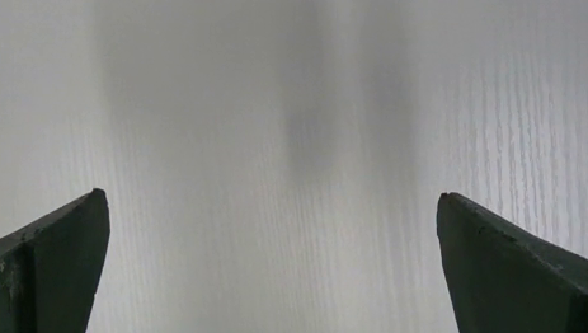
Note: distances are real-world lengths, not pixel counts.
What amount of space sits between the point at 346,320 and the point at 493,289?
0.587ft

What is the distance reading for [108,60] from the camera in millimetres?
287

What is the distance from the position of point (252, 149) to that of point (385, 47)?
8.3 centimetres

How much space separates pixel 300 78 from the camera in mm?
270

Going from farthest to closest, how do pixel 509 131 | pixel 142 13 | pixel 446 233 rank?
pixel 142 13 > pixel 509 131 > pixel 446 233

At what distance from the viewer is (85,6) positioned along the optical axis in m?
0.285

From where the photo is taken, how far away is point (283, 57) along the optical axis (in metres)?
0.270

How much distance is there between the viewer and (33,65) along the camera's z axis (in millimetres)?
295

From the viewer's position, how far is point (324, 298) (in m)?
0.284

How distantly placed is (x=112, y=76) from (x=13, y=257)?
0.206 meters

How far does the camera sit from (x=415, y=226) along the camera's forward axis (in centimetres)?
27.0

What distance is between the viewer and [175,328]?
0.989 feet

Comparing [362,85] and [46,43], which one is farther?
[46,43]

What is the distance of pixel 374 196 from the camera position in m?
0.271

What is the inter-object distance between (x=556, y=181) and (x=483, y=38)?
0.074 meters

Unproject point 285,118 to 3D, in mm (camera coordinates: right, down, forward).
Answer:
(-5, -24, 274)

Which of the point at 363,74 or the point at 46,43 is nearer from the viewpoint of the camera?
the point at 363,74

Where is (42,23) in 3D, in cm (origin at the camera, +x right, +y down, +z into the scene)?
(-13.7, -7.8, 29.1)

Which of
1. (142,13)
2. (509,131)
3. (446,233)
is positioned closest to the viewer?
(446,233)

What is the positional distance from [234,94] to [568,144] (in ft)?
0.525

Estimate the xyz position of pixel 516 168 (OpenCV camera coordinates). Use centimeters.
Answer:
(10.3, 0.1, 25.7)
